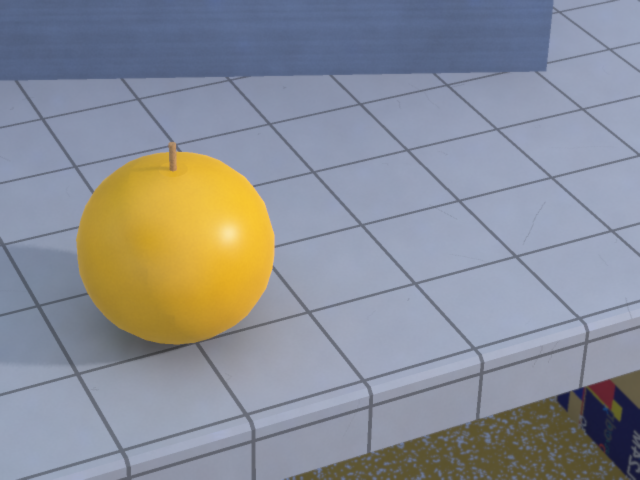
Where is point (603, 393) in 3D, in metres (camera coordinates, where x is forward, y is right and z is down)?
(1.665, 0.284, 0.154)

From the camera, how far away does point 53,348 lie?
589mm

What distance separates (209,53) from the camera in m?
0.755

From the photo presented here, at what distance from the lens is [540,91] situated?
756 mm

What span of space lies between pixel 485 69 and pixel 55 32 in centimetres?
19.7

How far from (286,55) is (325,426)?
239mm

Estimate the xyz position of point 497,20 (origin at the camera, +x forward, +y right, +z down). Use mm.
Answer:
(756, 81, -100)

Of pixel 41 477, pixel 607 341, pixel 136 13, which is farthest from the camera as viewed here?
pixel 136 13

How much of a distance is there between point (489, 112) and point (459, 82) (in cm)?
3.0

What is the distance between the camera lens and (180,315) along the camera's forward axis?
0.561m

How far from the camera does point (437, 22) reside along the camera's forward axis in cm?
75.4

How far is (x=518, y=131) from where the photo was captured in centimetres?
72.5

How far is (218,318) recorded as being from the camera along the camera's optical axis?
568 millimetres

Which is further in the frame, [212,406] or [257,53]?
[257,53]

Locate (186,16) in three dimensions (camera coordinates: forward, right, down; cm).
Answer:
(74.4, -6.0, -10.0)

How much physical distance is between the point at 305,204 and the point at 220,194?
0.111 m

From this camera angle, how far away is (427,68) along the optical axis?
76.7 cm

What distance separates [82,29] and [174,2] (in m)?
0.043

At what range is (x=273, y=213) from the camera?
0.666 metres

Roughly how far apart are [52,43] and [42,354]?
0.678 feet

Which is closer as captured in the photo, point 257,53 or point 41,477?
point 41,477

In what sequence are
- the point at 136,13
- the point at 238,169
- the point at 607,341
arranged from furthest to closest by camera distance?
the point at 136,13 > the point at 238,169 > the point at 607,341
